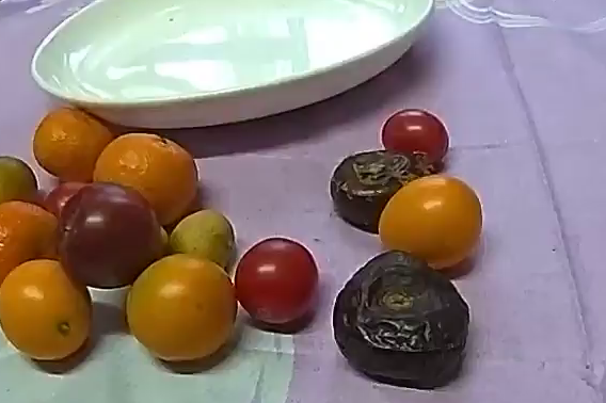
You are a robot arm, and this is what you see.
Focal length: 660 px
1. The dark brown round fruit at (109, 239) stays put; to reach it, must the white plate at (245, 36) move farther from the camera or closer to it?
closer
2. Is the dark brown round fruit at (109, 239) too wide for fingers limited to a 2 inches opening? (Y/N)
N
3. Someone wants to drag the dark brown round fruit at (109, 239) to the white plate at (245, 36). Do they drag it right or left in the picture?
right
4. Relative to where the dark brown round fruit at (109, 239) is in the frame, is the white plate at (245, 36) up or down?
up
